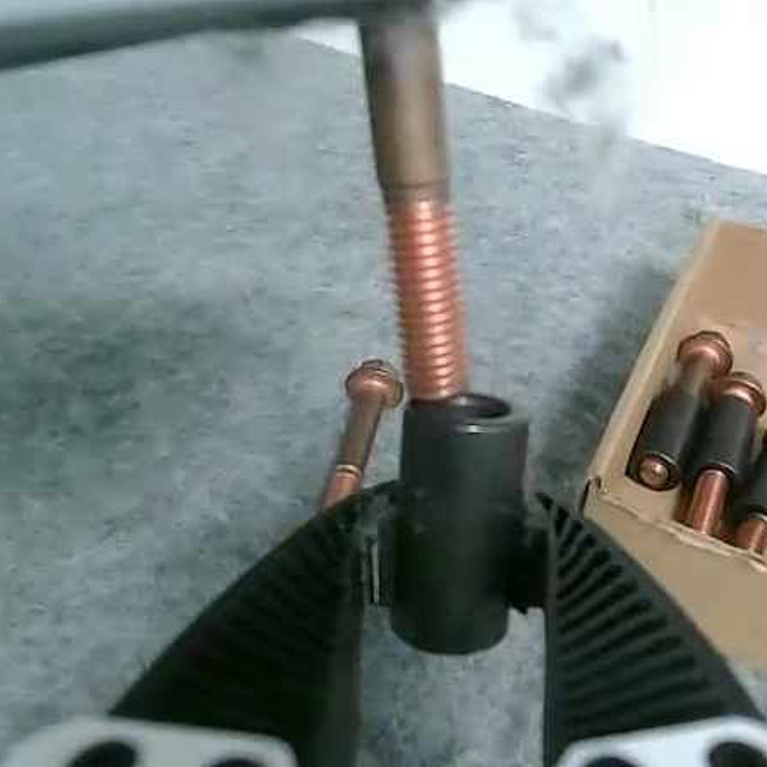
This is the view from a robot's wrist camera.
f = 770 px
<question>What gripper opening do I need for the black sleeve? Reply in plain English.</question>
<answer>The real-world width of the black sleeve is close to 0.020 m.</answer>
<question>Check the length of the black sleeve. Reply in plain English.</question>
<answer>The estimated length of the black sleeve is 0.039 m.</answer>
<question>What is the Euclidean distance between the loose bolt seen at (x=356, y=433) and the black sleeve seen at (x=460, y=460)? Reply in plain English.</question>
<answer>The Euclidean distance from the loose bolt to the black sleeve measures 0.149 m.</answer>
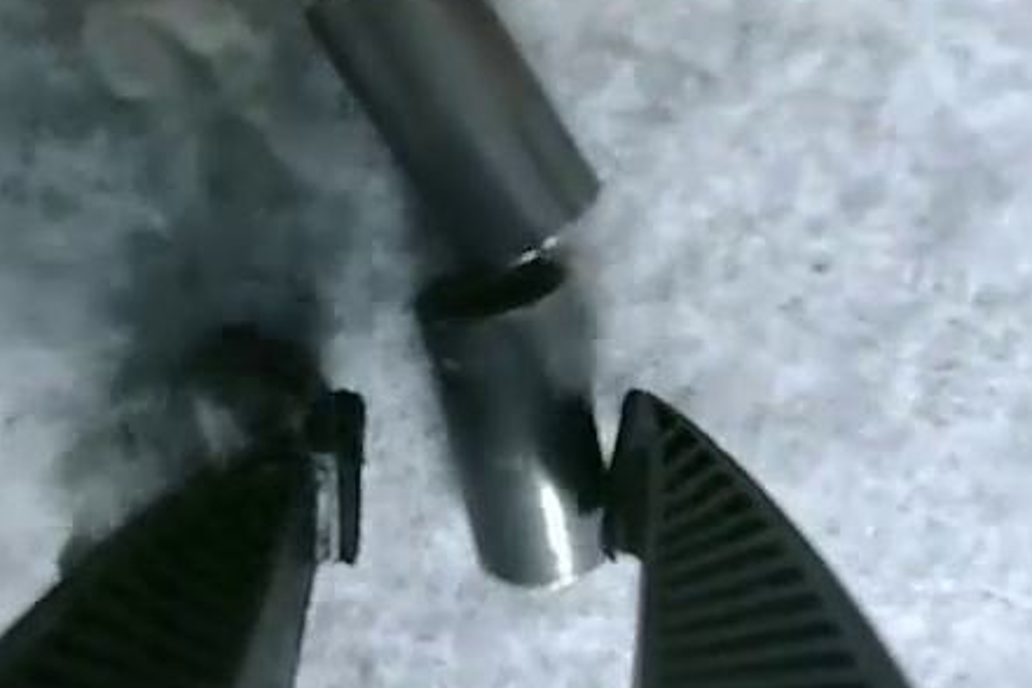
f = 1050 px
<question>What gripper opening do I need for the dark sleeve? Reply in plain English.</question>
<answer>The real-world width of the dark sleeve is close to 0.017 m.</answer>
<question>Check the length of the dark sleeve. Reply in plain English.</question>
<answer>The estimated length of the dark sleeve is 0.038 m.</answer>
